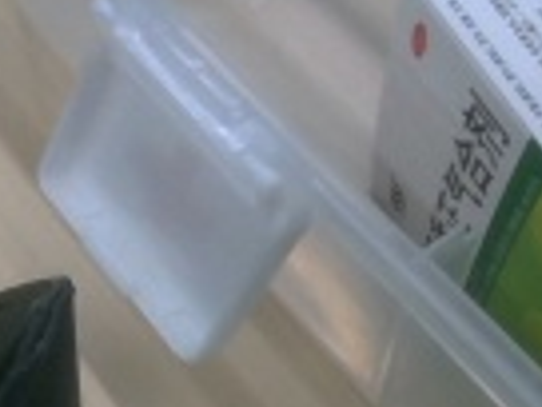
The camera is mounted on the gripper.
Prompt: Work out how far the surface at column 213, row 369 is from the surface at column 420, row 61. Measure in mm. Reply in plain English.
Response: Straight-line distance, the surface at column 213, row 369 to the surface at column 420, row 61: 107 millimetres.

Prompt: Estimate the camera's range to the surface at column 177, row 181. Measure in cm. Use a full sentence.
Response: Relative to the camera, the surface at column 177, row 181 sits at a depth of 19.7 centimetres.

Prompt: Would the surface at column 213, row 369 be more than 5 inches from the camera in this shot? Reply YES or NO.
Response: YES.

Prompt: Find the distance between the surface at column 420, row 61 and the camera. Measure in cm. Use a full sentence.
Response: Relative to the camera, the surface at column 420, row 61 sits at a depth of 20.7 centimetres.

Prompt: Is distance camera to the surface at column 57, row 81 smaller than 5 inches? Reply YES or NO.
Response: NO.

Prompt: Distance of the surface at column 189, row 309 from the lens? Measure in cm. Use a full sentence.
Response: The range from the camera to the surface at column 189, row 309 is 19.9 centimetres.

